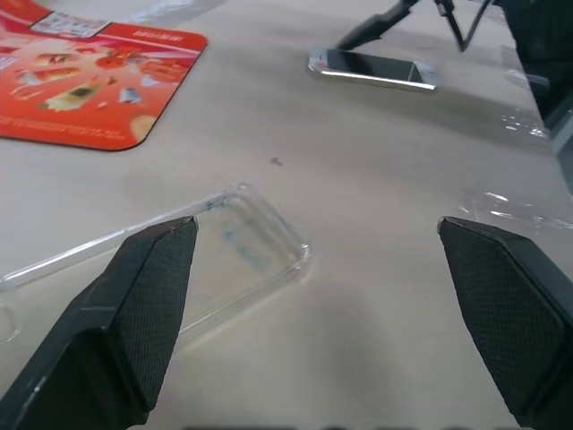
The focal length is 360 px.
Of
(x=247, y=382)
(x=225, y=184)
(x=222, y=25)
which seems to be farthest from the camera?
(x=222, y=25)

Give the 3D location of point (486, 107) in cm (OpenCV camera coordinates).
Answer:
(17.2, -9.5, 30.4)

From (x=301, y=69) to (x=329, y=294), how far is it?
223mm

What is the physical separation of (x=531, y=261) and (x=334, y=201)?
12.4 cm

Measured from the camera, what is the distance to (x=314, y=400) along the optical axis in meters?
0.116

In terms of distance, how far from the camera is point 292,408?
11.3cm

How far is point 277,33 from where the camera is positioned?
1.171ft

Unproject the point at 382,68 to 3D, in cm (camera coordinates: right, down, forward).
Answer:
(8.7, -13.5, 32.2)

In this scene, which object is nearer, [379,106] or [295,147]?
[295,147]

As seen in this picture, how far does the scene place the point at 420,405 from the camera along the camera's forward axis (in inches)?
4.61

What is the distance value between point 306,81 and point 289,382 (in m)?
0.239

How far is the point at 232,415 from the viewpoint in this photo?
11.0 cm

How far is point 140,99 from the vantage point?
0.769ft

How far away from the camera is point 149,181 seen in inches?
7.18

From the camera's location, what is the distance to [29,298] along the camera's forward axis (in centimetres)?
12.8

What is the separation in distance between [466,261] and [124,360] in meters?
0.079

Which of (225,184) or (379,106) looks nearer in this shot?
(225,184)

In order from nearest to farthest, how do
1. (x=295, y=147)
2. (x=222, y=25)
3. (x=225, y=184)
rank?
(x=225, y=184)
(x=295, y=147)
(x=222, y=25)

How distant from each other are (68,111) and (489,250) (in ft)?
0.780

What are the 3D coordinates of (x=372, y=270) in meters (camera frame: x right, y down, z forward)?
(0.038, 0.024, 0.159)

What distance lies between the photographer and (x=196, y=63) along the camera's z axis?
0.953 feet

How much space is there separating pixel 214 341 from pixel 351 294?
0.059 meters
